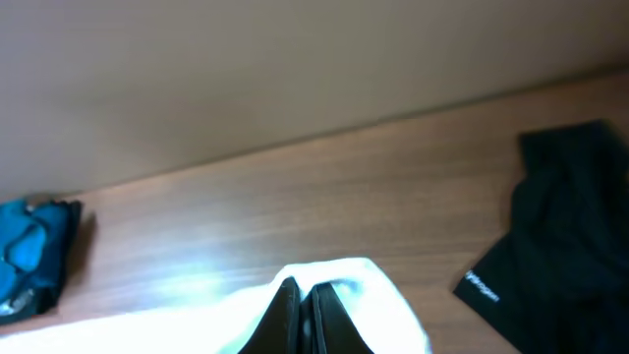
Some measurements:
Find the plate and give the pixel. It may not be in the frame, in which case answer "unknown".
unknown
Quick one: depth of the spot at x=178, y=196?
66.4 centimeters
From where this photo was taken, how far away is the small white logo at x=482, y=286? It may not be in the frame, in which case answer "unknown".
42.3 centimeters
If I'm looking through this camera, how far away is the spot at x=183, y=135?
57.3 centimeters
